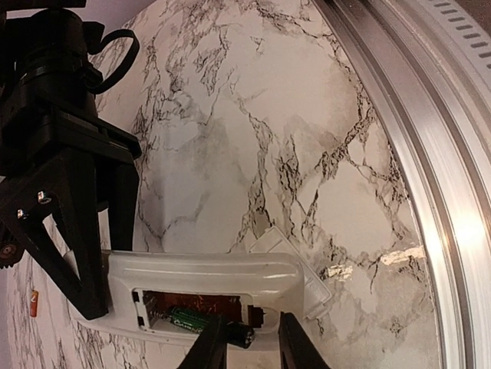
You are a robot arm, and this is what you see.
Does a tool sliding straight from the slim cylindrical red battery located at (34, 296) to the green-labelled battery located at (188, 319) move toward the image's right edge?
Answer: yes
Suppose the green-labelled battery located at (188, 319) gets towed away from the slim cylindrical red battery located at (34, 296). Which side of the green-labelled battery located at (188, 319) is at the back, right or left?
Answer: left
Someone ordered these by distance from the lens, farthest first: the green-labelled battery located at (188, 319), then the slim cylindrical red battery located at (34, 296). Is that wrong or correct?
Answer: wrong
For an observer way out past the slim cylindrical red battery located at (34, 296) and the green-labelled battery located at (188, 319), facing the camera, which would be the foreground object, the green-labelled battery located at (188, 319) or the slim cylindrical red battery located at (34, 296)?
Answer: the slim cylindrical red battery
